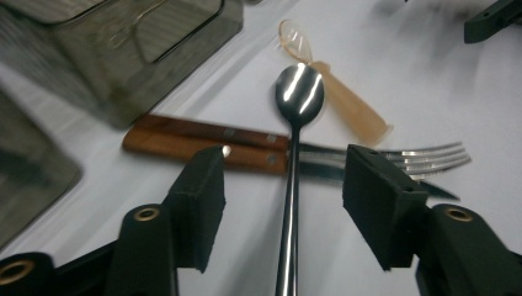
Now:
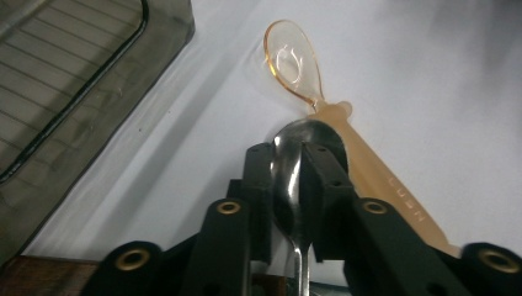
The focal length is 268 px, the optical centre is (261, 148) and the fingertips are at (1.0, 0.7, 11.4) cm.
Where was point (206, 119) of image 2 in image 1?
[244, 72]
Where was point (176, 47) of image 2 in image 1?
[231, 33]
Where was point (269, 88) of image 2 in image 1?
[281, 60]
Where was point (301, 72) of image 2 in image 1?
[300, 45]
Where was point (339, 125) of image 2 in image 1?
[323, 72]
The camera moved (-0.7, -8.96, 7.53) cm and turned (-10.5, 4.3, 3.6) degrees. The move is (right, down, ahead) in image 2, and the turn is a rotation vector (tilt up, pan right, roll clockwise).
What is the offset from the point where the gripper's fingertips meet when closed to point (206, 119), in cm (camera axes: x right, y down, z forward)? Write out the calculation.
In image 1: (244, 72)
Lens distortion: small
With the camera's turn undone = (244, 72) rotated by (10.5, -4.3, -3.6) degrees = (215, 16)
Parallax in y = 16 - 119 = -103 px
Pixels from centre = 16 - 148 = -132 px
Depth = (focal length * move down - pixels from centre * move ahead) / parallax = (268 * (-8.96) - (-132) * 7.53) / (-103) = (-2401.28 - (-993.96)) / (-103) = -1407.32 / (-103) = 13.7 cm
Right of the camera = (x - centre x) * depth / focal length = (206 - 261) * 13.7 / 268 = -2.8 cm
Down from the camera = (y - centre y) * depth / focal length = (119 - 148) * 13.7 / 268 = -1.5 cm
Offset = (right, down, depth) - fingertips = (-2.8, -1.5, 13.7) - (1.0, 0.7, 11.4) = (-3.8, -2.2, 2.3) cm
Between the fingers? no
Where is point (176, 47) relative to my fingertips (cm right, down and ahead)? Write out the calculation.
In image 1: (231, 33)
Lens distortion: small
With the camera's turn undone = (231, 33) rotated by (10.5, -4.3, -3.6) degrees = (196, -30)
Parallax in y = -30 - 47 = -77 px
Pixels from centre = -30 - 148 = -178 px
Depth = (focal length * move down - pixels from centre * move ahead) / parallax = (268 * (-8.96) - (-178) * 7.53) / (-77) = (-2401.28 - (-1340.34)) / (-77) = -1060.94 / (-77) = 13.8 cm
Right of the camera = (x - centre x) * depth / focal length = (176 - 261) * 13.8 / 268 = -4.4 cm
Down from the camera = (y - centre y) * depth / focal length = (47 - 148) * 13.8 / 268 = -5.2 cm
Offset = (right, down, depth) - fingertips = (-4.4, -5.2, 13.8) - (1.0, 0.7, 11.4) = (-5.4, -5.9, 2.4) cm
Between the fingers? no
